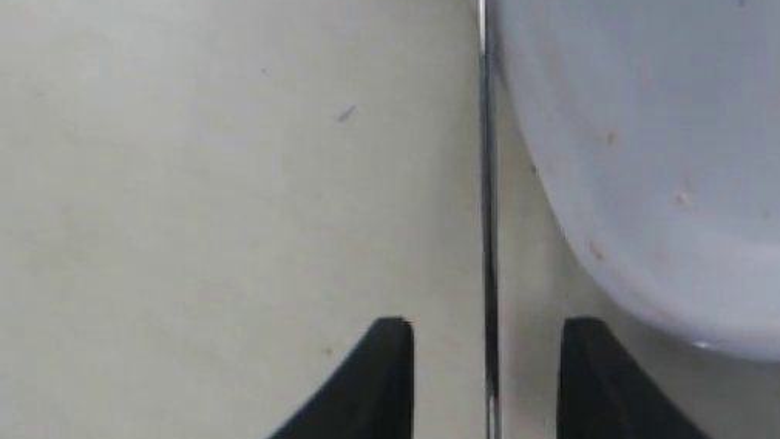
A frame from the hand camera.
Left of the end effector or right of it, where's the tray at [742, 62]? right
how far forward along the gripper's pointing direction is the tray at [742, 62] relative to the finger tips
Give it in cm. approximately 1.4 cm
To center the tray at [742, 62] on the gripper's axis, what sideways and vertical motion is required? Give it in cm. right: 3.9 cm; up: 4.7 cm
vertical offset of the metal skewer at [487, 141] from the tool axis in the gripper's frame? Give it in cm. up: 3.0 cm
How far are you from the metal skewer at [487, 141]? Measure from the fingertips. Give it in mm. approximately 40 mm
